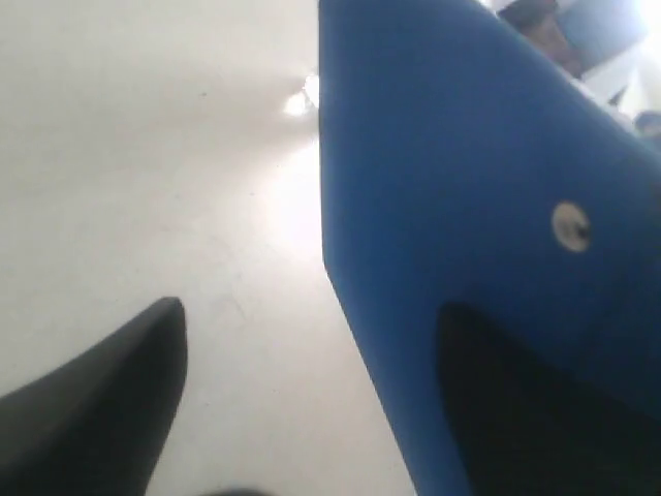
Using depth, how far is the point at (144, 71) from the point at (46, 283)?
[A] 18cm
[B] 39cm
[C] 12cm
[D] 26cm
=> A
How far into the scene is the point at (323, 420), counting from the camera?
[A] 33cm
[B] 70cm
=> A
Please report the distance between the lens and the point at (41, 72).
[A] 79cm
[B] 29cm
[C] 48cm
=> B
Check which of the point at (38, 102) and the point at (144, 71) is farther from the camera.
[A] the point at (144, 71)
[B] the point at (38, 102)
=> A
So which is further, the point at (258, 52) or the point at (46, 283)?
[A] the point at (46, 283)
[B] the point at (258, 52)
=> B
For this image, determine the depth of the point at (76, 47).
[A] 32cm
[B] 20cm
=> A
